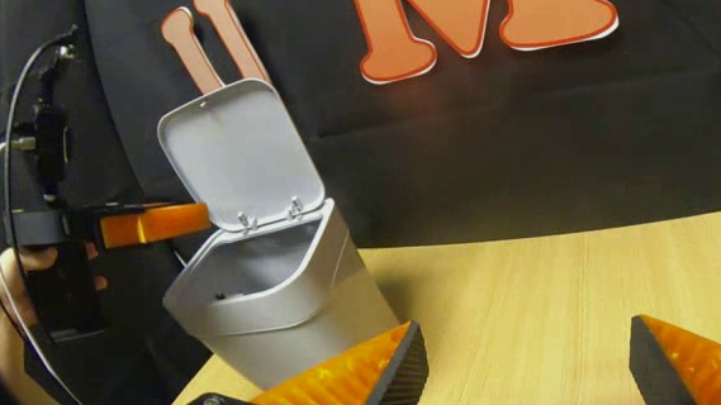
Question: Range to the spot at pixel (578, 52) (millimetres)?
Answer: Approx. 407 mm.

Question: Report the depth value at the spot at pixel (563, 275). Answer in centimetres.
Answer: Approx. 53.3 cm.

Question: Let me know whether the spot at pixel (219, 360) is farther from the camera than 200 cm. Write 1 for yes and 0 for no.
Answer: 0

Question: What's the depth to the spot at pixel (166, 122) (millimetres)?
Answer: Approx. 489 mm.

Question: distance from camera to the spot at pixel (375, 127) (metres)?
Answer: Approx. 0.626 m.

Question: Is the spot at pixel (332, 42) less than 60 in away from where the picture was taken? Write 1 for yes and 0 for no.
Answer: 1

